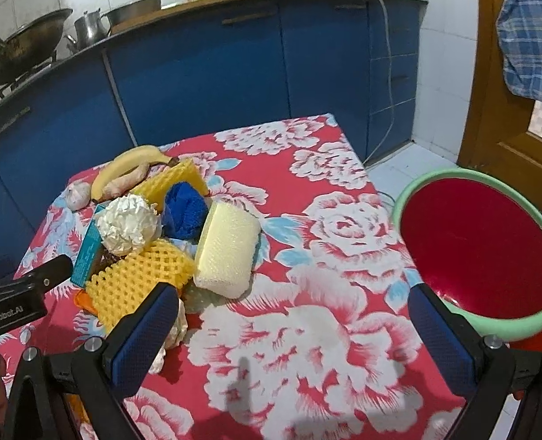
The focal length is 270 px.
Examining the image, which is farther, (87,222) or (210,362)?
(87,222)

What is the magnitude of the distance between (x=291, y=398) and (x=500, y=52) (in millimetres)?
1258

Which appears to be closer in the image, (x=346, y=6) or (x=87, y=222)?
(x=87, y=222)

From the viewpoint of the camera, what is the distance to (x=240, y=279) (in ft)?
0.711

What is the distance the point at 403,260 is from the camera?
21.9 cm

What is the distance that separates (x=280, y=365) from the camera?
0.176 meters

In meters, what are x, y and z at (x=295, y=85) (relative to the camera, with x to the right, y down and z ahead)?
(0.069, -0.412, 0.756)

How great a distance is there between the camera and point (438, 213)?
1.133 ft

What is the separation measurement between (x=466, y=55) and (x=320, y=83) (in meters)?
0.713

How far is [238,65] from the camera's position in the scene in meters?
0.631

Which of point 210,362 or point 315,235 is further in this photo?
point 315,235

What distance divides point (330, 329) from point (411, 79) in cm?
127.5

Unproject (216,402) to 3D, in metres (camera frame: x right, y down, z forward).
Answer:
(-0.042, 0.132, 0.161)

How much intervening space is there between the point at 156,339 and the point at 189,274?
10.8cm

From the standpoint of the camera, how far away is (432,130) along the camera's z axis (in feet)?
3.803

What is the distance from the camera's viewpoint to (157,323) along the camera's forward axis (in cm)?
9.1

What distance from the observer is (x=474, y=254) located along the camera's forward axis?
358mm

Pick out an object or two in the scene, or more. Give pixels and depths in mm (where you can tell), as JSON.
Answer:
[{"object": "wooden door", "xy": [536, 126]}, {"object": "pale sponge", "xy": [227, 254], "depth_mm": 219}, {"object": "blue cloth", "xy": [185, 210], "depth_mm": 235}]
